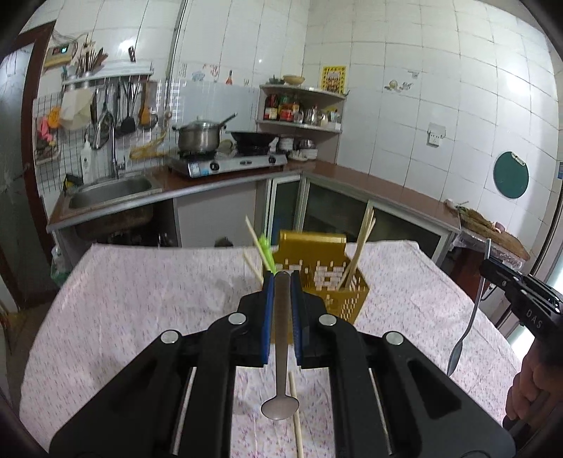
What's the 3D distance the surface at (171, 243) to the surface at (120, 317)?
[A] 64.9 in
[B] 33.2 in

B

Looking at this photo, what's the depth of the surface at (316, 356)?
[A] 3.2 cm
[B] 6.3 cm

B

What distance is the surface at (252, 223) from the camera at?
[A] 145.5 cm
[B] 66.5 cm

A

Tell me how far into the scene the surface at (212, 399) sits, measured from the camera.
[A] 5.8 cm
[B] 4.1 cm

B

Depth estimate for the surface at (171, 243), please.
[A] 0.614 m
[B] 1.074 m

B

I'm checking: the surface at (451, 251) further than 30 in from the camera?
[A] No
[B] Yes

B

